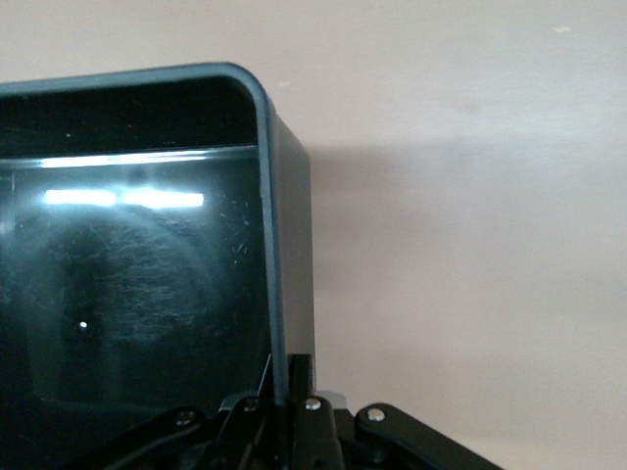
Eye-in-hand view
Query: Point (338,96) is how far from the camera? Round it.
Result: 30 cm.
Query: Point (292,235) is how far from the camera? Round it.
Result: 13 cm.
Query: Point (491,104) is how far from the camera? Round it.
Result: 28 cm.
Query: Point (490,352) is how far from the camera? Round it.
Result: 32 cm.
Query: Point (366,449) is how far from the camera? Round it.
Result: 11 cm.
